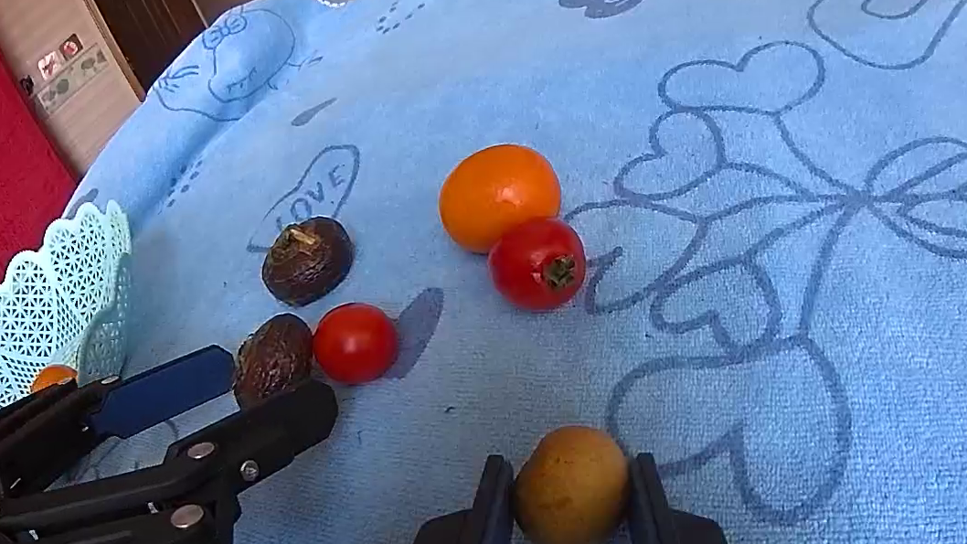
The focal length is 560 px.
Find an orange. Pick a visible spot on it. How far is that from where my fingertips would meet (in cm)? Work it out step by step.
Where the fingertips would meet: at (573, 482), depth: about 12.9 cm
Orange: at (501, 188), depth: about 17.7 cm
Ahead = object depth - fingertip depth = 17.7 - 12.9 = 4.8 cm
Right of the fingertips: about -2.3 cm
Down from the fingertips: about -8.1 cm
Straight-line distance = sqrt(ahead^2 + right^2 + down^2) = sqrt(4.8^2 + (-2.3)^2 + (-8.1)^2) = 9.7 cm
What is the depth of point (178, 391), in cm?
16.3
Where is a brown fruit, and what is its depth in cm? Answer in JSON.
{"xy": [572, 482], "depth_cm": 10.9}
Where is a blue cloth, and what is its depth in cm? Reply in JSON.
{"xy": [932, 304], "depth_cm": 13.4}
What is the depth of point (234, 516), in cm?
10.4
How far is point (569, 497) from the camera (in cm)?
10.8
